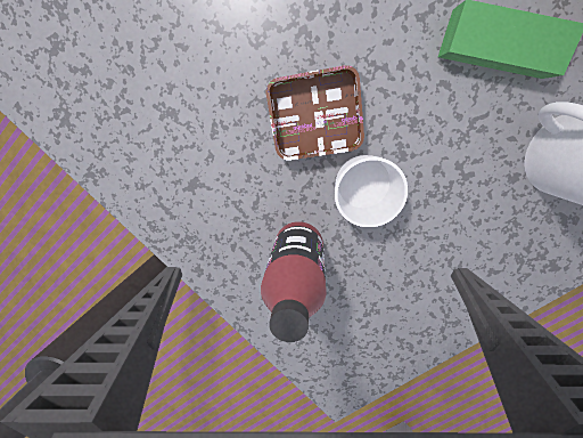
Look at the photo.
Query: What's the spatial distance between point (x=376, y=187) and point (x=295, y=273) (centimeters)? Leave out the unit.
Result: 15.0
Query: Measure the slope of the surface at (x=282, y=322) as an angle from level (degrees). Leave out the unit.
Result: 0
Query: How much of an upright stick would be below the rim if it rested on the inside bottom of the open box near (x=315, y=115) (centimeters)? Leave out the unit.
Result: 2.3
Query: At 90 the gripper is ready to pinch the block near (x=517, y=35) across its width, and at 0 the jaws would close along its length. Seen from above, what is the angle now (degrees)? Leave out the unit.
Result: 11
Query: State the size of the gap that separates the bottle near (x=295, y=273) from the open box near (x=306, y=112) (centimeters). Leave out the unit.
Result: 7.7
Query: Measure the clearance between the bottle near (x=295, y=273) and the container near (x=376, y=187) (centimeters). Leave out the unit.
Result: 4.1
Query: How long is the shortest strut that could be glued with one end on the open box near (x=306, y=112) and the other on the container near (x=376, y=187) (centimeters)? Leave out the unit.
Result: 0.8
